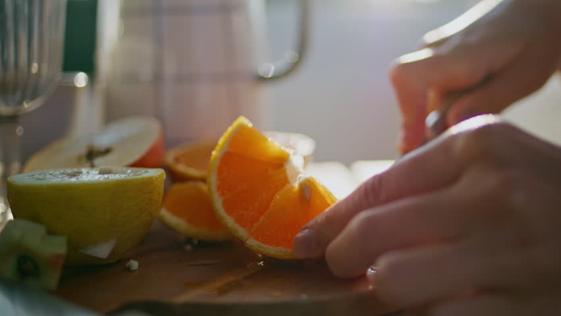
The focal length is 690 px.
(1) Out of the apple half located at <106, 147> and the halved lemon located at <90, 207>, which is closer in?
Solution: The halved lemon
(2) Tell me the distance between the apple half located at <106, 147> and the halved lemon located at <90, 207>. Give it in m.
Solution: 0.109 m
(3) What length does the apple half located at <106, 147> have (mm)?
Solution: 75 mm
